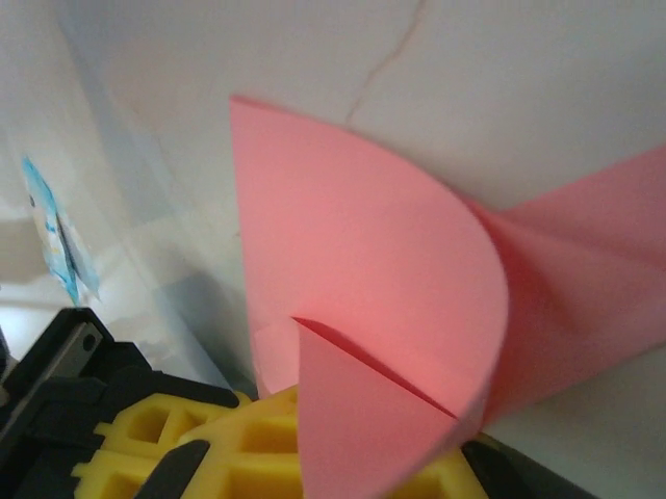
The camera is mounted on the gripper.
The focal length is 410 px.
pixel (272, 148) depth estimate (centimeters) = 8.1
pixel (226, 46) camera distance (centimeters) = 8.1
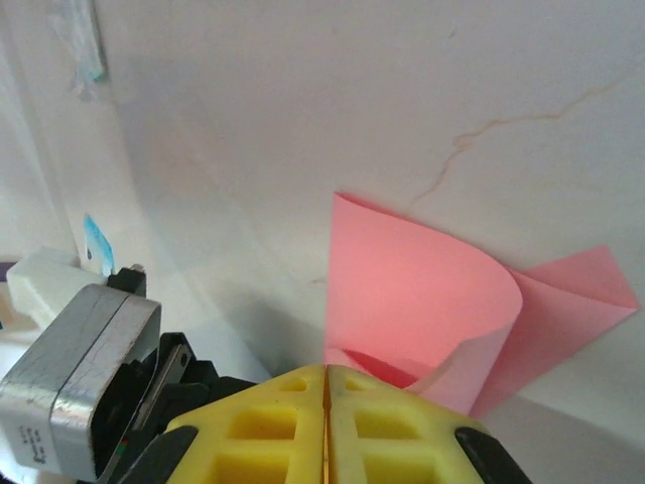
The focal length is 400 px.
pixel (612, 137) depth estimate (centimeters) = 7.1
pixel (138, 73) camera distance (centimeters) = 23.9
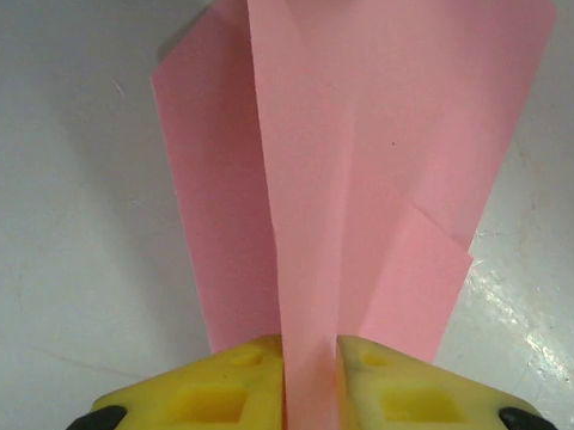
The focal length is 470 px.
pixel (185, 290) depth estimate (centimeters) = 11.4
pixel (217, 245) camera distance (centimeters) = 11.8
